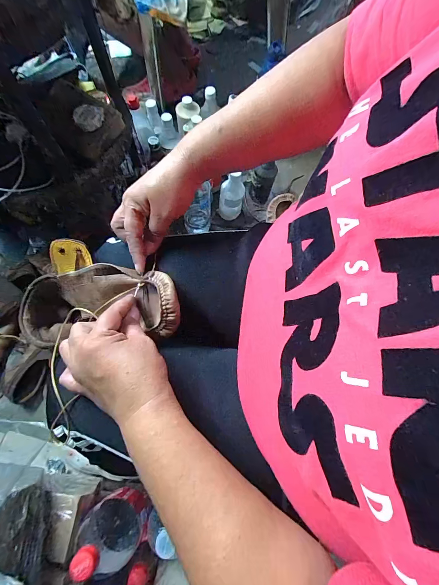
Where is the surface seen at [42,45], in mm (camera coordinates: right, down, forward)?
(-233, -325, 361)

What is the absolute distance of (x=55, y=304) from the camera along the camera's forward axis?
40.2 cm

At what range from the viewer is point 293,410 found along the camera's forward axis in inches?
6.18

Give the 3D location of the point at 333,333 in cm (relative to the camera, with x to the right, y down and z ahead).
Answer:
(6.2, 2.2, 14.8)

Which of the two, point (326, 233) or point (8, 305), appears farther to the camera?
point (8, 305)

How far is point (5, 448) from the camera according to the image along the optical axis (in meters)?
0.63

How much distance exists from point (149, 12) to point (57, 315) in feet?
2.48

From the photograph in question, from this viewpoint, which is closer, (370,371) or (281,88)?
(370,371)

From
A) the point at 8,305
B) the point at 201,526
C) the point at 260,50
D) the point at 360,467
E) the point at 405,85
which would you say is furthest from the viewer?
the point at 260,50

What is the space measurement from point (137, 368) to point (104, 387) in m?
0.04

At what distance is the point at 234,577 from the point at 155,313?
8.94 inches

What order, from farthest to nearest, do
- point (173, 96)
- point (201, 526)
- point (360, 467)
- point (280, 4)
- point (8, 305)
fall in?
1. point (173, 96)
2. point (280, 4)
3. point (8, 305)
4. point (201, 526)
5. point (360, 467)

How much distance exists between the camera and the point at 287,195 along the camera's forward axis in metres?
0.73

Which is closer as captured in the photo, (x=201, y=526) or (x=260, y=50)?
(x=201, y=526)

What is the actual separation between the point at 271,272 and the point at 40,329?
341 millimetres

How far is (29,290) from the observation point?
14.67 inches

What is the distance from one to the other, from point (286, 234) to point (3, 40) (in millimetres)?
412

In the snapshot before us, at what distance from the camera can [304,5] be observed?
3.874ft

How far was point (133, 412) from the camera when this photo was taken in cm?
22.1

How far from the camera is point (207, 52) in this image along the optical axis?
103.5 centimetres

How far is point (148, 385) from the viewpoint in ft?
0.75

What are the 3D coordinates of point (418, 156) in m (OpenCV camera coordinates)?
(0.097, -0.067, 0.134)

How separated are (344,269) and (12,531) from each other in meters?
0.52
